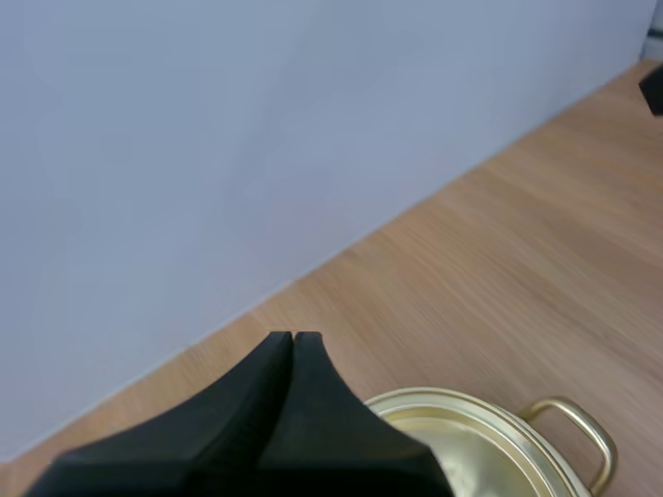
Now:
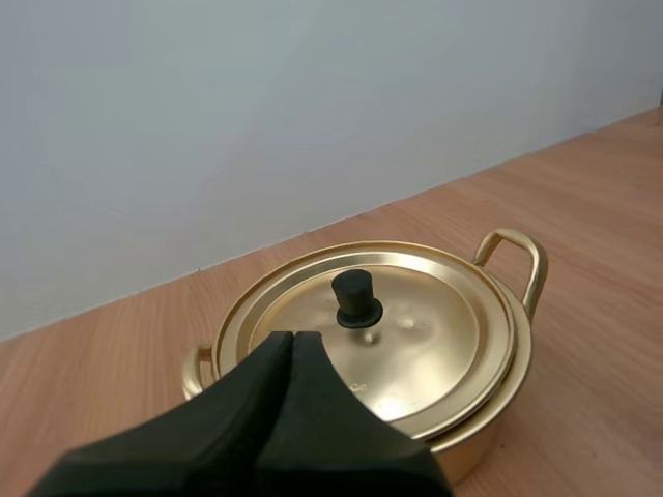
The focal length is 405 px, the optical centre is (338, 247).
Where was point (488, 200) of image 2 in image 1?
[483, 225]
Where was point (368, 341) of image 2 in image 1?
out of view
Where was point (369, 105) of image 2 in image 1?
[352, 139]
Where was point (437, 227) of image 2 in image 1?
[438, 271]
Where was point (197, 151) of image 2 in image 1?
[161, 241]
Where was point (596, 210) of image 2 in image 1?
[596, 244]
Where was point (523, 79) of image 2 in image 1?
[514, 69]
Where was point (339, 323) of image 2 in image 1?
out of view
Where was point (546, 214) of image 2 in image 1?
[547, 251]
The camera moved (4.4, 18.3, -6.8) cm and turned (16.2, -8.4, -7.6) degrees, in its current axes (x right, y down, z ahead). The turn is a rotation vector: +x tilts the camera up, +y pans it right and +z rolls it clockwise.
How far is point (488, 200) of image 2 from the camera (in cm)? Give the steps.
Match in image 1: (483, 225)
Lens distortion: small
Corrected for the turn = (483, 225) rotated by (-16.2, 8.4, 7.6) degrees = (554, 370)
Shift in y = 370 - 200 = 170 px
Pixels from centre = 370 - 247 = 123 px
Depth = (focal length × move down - pixels from centre × move ahead) / shift = (405 × 18.3 - 123 × (-6.8)) / 170 = (7411.5 - (-836.4)) / 170 = 8247.9 / 170 = 48.5 cm
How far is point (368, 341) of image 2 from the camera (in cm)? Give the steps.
Match in image 1: out of view, so can't triangulate
Depth ≈ 21.0 cm
